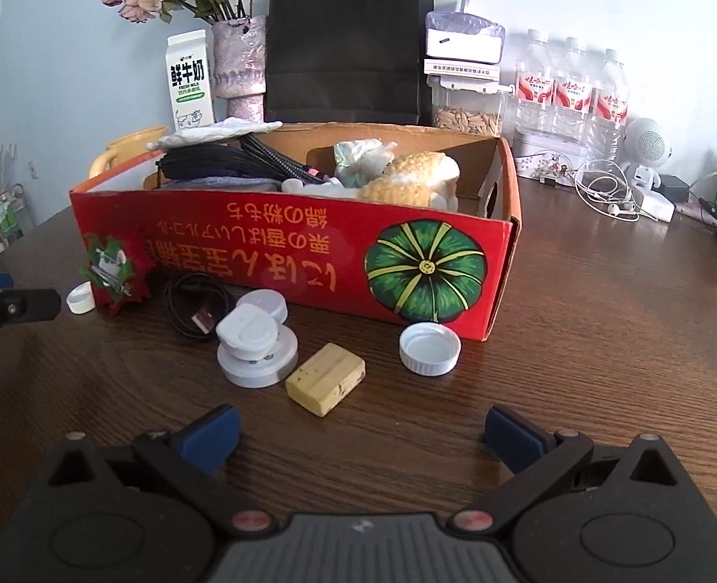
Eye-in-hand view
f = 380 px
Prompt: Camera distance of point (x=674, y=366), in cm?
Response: 17.3 centimetres

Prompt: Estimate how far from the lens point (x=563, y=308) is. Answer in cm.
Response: 22.2 centimetres

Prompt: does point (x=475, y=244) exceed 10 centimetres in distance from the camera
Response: yes

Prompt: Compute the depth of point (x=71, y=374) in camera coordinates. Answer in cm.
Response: 17.2 centimetres

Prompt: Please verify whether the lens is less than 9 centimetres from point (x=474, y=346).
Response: no

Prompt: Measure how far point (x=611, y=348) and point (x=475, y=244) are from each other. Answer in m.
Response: 0.116 metres

